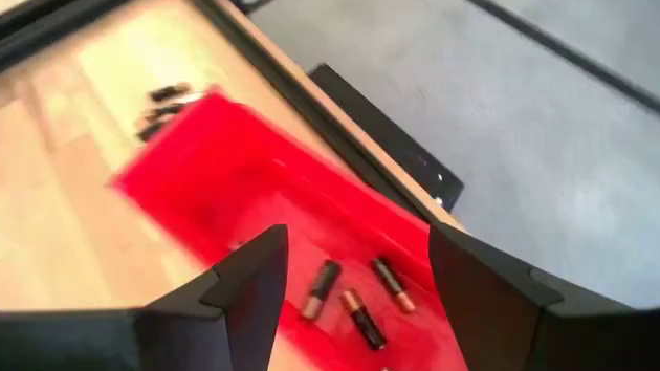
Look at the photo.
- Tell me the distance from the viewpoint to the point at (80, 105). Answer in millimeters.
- about 398 millimeters
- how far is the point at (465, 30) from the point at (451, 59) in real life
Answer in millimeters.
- about 172 millimeters
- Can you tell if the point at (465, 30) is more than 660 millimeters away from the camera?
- yes
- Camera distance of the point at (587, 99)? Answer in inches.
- about 48.6 inches
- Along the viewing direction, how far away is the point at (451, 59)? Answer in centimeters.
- about 136.0 centimeters
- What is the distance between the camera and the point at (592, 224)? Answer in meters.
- about 1.050 meters
